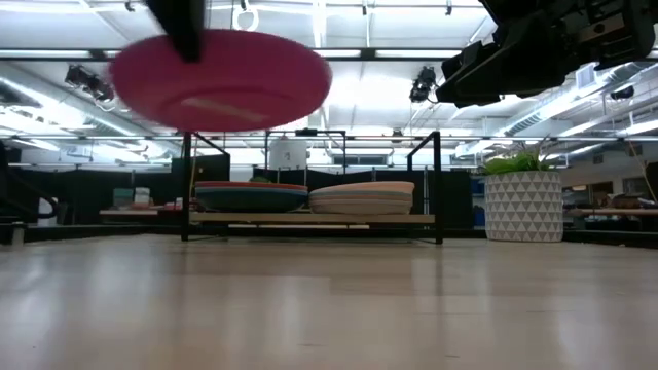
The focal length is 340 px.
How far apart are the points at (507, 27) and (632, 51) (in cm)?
12.4
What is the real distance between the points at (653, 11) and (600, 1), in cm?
3.1
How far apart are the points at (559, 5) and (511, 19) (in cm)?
4.0
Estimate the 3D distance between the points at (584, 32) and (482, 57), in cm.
8.3
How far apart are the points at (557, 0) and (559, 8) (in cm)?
0.7
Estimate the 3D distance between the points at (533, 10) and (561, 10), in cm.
2.1
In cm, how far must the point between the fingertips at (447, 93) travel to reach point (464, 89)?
1.7
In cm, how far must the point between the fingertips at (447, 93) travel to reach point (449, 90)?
1.7
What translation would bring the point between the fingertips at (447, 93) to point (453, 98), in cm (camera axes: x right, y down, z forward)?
1.1, 0.0, 1.6
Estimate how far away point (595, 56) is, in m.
0.25
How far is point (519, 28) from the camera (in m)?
0.26
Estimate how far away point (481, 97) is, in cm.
31.1
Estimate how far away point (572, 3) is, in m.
0.28
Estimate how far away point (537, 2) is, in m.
0.28
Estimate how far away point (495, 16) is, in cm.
31.7
